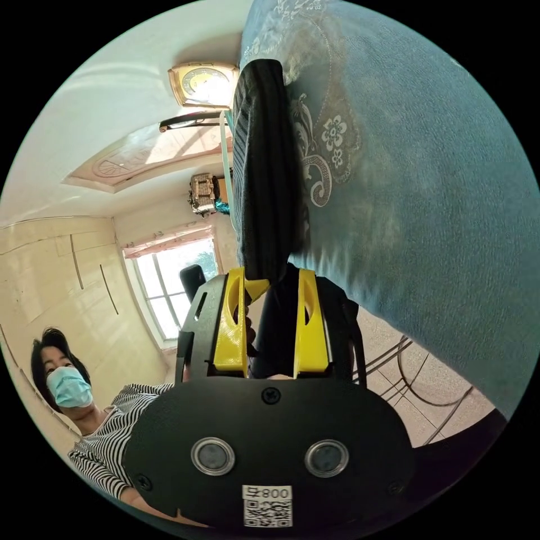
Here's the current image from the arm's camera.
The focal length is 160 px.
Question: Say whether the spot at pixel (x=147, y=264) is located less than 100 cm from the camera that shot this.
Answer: no

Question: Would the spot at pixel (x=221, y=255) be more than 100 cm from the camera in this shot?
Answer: yes

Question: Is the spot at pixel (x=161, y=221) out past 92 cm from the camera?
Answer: yes

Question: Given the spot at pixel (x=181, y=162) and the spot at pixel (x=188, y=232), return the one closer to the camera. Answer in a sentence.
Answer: Between the spot at pixel (x=181, y=162) and the spot at pixel (x=188, y=232), the one more in the foreground is the spot at pixel (x=181, y=162).

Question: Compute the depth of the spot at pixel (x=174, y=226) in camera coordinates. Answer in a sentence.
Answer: In camera coordinates, the spot at pixel (x=174, y=226) has a depth of 229 cm.

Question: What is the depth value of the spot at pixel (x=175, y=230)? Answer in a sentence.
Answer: Relative to the camera, the spot at pixel (x=175, y=230) sits at a depth of 226 cm.

